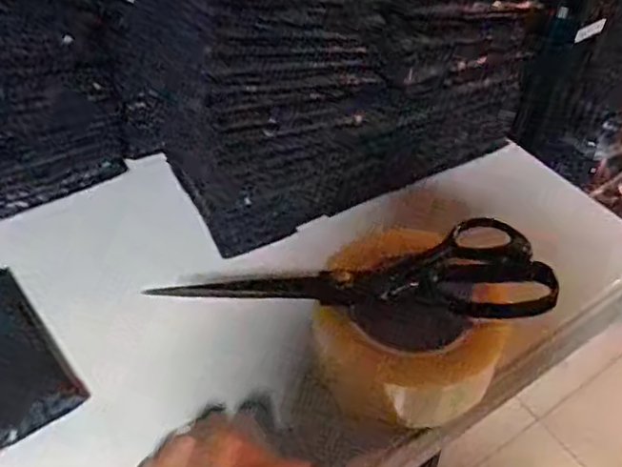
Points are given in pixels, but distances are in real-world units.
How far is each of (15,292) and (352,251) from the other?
0.812 feet

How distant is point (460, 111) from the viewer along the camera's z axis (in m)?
0.492

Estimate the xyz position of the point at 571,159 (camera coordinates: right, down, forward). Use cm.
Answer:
(27.9, -7.9, 66.2)

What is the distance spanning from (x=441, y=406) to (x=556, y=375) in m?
0.939

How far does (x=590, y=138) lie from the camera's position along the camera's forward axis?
2.161 feet

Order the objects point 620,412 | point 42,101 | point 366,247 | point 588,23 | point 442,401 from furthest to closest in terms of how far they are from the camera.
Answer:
point 620,412 > point 588,23 > point 42,101 > point 366,247 > point 442,401

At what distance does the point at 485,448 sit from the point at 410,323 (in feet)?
3.112

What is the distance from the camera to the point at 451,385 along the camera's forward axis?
36.7 centimetres

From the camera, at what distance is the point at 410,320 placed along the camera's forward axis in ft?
1.230

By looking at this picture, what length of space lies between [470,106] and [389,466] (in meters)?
0.282

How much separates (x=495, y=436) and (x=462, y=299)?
93.9 cm

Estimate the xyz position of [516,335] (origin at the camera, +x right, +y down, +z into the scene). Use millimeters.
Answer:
(132, 66, 397)

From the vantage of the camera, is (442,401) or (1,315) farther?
(1,315)

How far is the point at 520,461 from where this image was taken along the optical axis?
1176 millimetres

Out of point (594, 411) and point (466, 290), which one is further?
point (594, 411)

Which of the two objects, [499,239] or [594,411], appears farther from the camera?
[594,411]

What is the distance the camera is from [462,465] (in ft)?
3.943

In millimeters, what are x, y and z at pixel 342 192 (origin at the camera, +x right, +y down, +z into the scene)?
(25, -32, 491)

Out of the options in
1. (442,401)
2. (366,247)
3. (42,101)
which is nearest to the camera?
(442,401)

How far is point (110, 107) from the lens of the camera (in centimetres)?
49.2

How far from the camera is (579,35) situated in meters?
0.587

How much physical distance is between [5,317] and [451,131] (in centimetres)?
36.4

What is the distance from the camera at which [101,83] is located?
478 millimetres
